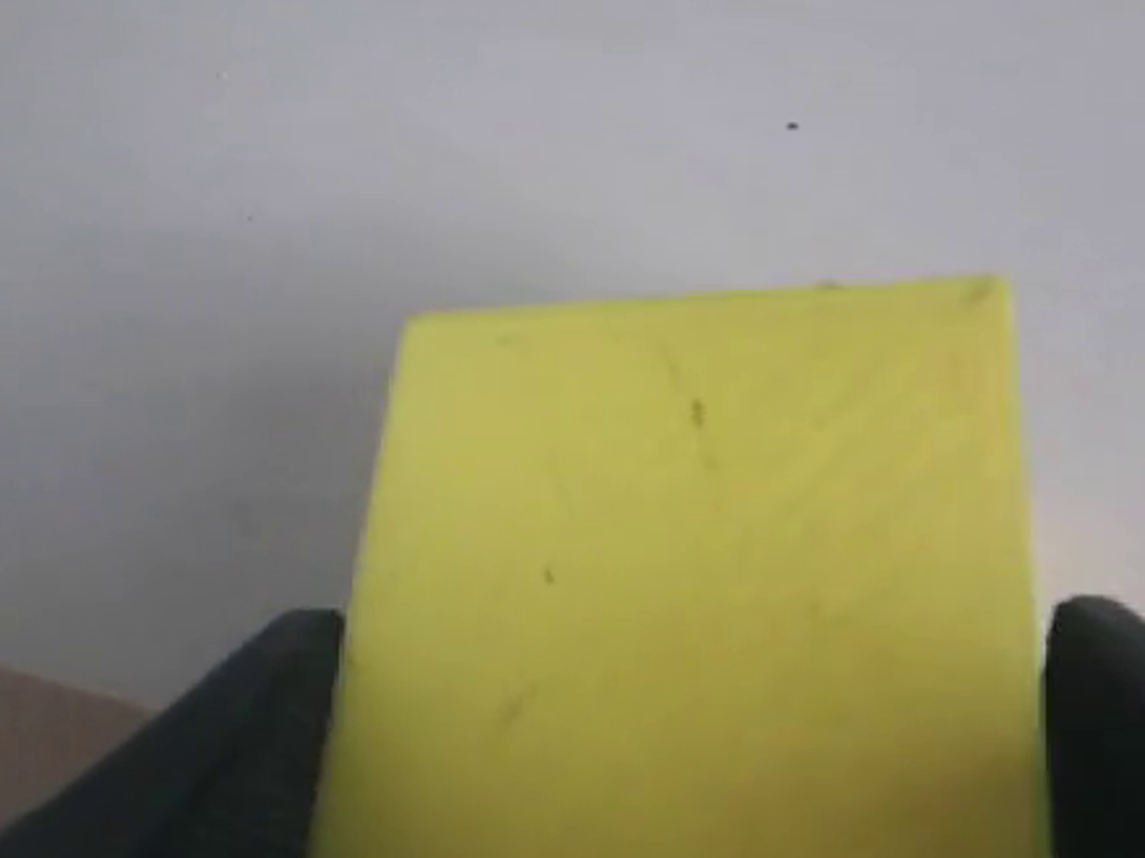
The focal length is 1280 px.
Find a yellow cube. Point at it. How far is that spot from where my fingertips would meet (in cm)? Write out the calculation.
Where the fingertips would meet: pixel (698, 706), depth ≈ 12.0 cm
Yellow cube: pixel (689, 713), depth ≈ 9.3 cm
Forward = object depth - fingertip depth = 9.3 - 12.0 = -2.7 cm
Right of the fingertips ≈ -0.1 cm
Down from the fingertips ≈ -0.7 cm
Total distance = √(forward² + right² + down²) = √((-2.7)² + (-0.1)² + (-0.7)²) = 2.8 cm
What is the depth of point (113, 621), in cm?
20.6
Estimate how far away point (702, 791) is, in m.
0.090
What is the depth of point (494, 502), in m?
0.104
